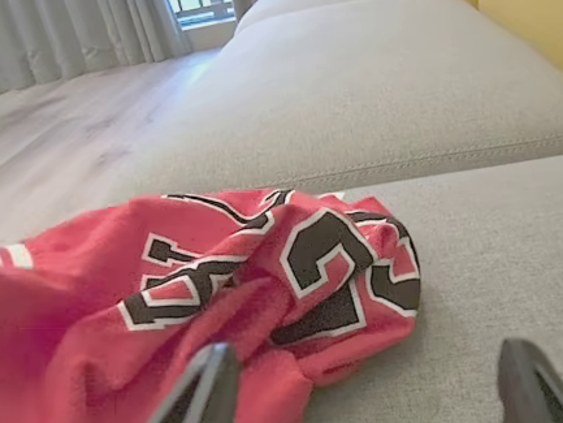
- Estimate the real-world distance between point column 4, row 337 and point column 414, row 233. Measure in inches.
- 8.9 inches
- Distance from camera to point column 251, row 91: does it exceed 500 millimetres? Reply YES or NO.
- YES
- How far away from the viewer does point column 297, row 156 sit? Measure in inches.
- 25.3 inches
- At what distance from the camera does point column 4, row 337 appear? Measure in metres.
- 0.189 metres
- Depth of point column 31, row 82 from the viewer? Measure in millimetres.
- 4001 millimetres
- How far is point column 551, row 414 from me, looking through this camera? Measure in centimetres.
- 8.2 centimetres
